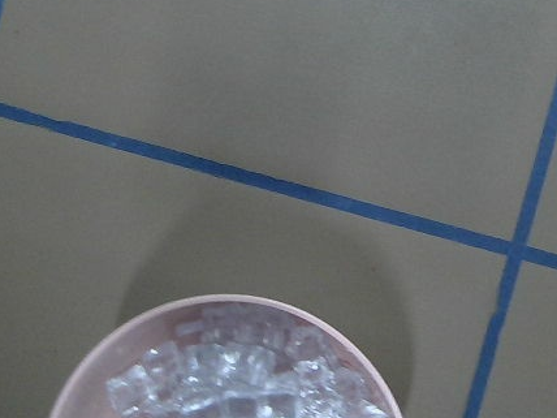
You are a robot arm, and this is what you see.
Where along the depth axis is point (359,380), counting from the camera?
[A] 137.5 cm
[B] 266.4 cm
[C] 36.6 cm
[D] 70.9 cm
[C]

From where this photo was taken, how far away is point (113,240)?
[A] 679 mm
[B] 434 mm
[B]

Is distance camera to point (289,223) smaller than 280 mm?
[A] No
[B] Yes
[A]

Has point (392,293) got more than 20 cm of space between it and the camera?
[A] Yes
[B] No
[A]

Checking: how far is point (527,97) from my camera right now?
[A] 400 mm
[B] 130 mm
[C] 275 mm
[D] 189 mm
[A]

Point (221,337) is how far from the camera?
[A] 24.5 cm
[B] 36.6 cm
[B]

